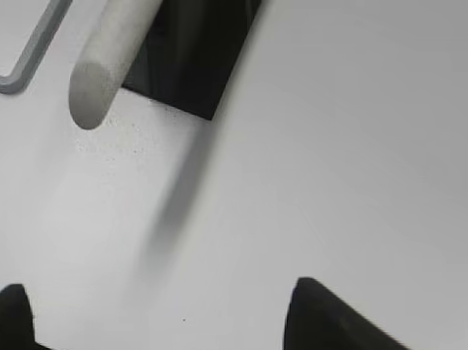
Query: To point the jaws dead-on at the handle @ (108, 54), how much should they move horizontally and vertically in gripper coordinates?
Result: 0.7 in left / 2.2 in up
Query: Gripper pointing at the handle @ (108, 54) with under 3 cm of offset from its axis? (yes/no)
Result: no
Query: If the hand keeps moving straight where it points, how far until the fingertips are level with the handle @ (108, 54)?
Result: ~3.0 in
